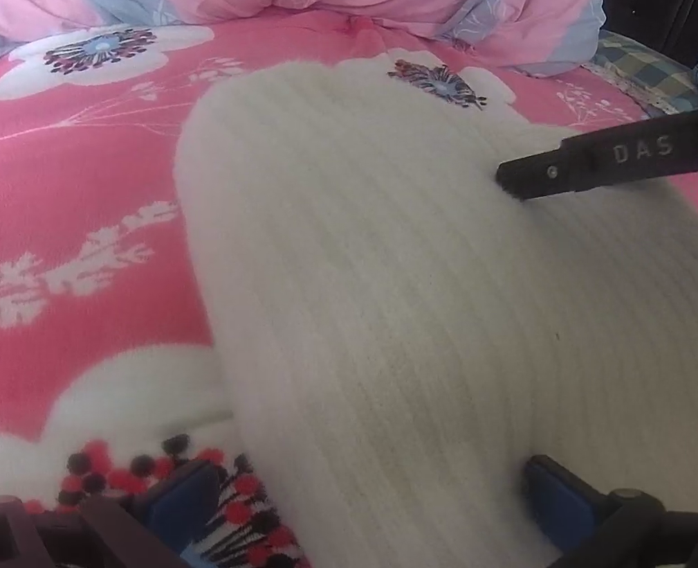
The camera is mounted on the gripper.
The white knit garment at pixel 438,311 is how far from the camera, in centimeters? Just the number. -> 15.0
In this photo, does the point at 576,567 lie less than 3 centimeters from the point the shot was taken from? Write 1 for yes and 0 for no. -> 0
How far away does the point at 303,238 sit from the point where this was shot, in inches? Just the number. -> 6.6
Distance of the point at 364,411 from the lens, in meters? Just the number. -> 0.135
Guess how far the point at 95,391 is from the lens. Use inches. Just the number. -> 8.1
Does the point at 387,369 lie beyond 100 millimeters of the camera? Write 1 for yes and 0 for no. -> 1
